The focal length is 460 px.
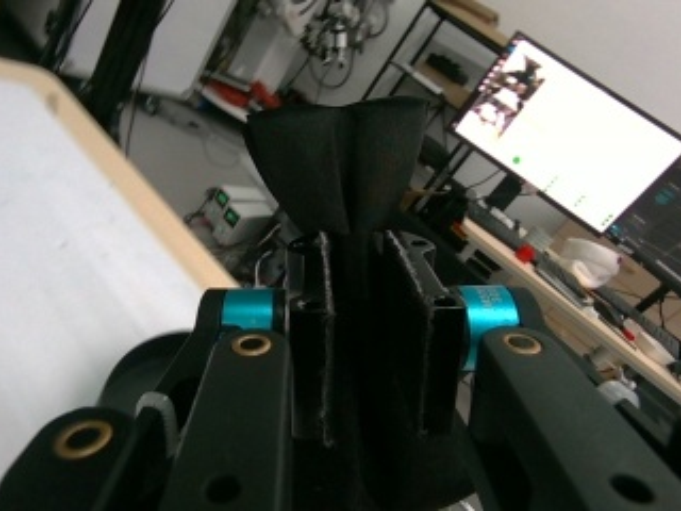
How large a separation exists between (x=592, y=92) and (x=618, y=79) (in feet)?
4.49

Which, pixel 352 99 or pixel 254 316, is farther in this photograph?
pixel 352 99

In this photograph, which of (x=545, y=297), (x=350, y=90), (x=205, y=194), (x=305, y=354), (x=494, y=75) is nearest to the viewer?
(x=305, y=354)

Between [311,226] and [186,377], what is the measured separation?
46 millimetres

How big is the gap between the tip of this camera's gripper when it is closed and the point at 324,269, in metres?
0.02

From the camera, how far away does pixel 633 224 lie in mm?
1535

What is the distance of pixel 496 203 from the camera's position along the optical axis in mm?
1689

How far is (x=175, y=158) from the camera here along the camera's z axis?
6.884ft

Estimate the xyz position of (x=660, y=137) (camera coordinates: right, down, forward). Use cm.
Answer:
(92.1, -34.1, 139.3)

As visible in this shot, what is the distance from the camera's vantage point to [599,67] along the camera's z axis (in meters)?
2.53

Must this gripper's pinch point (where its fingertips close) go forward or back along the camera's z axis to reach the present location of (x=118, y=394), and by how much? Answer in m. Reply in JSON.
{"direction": "forward", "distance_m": 0.159}

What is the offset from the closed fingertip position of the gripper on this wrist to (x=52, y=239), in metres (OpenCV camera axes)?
(-0.234, -0.019, 0.244)

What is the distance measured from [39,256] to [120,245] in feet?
0.24

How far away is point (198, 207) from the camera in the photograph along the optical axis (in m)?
1.88

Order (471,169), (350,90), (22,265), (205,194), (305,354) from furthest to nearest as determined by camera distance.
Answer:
1. (350,90)
2. (471,169)
3. (205,194)
4. (22,265)
5. (305,354)

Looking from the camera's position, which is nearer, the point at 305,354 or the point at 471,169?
the point at 305,354

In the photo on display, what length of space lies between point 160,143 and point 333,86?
4.965ft

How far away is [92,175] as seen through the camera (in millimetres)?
457

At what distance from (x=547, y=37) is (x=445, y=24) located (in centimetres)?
63.7

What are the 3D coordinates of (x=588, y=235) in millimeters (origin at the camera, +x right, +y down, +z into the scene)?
(981, -81, 1905)

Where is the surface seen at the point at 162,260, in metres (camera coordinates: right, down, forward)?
(-0.165, 0.005, 0.418)

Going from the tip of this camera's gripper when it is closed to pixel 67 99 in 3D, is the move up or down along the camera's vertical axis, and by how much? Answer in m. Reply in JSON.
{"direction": "up", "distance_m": 0.212}

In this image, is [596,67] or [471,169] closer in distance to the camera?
[596,67]

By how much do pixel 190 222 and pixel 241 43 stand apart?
5.266 feet

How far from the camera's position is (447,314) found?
7.5cm

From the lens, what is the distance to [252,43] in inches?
109.34

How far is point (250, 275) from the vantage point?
1.57m
